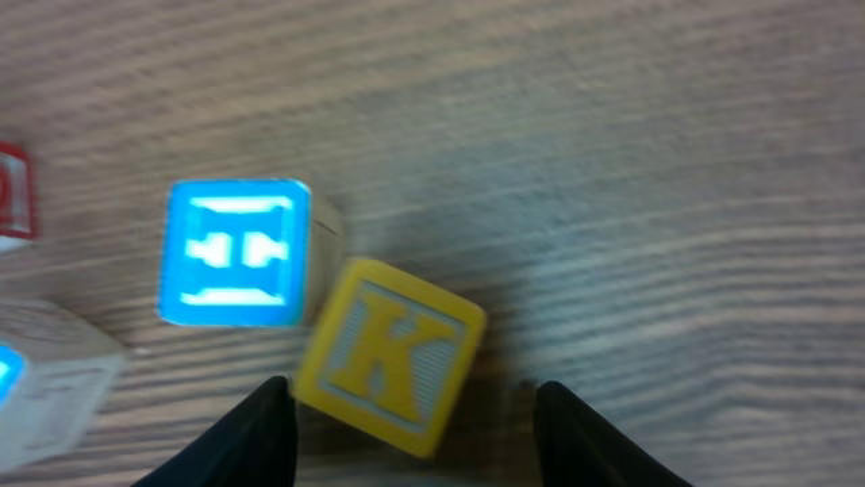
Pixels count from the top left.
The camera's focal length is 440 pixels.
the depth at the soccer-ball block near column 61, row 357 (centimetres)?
About 9.9 cm
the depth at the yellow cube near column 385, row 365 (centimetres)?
About 8.4 cm
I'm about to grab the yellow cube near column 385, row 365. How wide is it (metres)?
About 0.030 m
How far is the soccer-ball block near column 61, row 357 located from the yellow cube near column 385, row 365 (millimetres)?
About 77 mm
